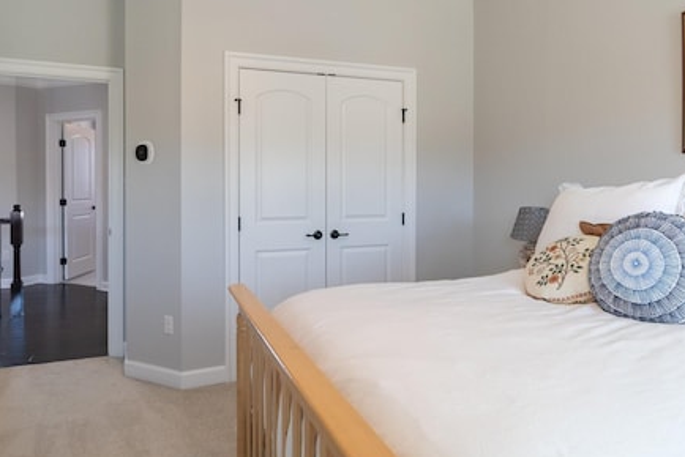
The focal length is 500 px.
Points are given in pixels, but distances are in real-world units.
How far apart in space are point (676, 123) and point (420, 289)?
151cm

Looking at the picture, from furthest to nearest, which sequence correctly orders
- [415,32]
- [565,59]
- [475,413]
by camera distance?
[415,32] > [565,59] > [475,413]

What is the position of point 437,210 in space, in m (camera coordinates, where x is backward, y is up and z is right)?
(-3.60, 0.13, 0.68)

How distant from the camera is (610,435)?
2.67 feet

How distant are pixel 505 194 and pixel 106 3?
296 centimetres

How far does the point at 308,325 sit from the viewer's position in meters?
1.48

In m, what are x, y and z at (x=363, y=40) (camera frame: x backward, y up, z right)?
(-3.30, 1.26, 0.14)

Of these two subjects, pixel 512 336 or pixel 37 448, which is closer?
pixel 512 336

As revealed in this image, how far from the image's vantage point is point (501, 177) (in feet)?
11.2

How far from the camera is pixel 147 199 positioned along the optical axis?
301 centimetres

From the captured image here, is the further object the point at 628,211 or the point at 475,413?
the point at 628,211

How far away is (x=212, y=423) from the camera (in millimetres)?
2524

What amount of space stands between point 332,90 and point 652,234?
2.14m

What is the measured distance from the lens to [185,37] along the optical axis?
111 inches

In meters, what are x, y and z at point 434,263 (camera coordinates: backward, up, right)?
(-3.62, -0.25, 0.66)

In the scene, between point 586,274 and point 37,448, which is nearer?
point 586,274

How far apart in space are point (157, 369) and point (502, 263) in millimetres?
2339

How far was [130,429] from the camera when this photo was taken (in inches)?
96.1

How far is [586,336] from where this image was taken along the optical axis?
132 cm

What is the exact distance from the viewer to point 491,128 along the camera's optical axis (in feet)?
11.4

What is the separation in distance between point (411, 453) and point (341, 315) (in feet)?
2.17

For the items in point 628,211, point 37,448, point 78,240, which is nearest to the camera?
point 628,211

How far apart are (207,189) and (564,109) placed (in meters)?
2.14
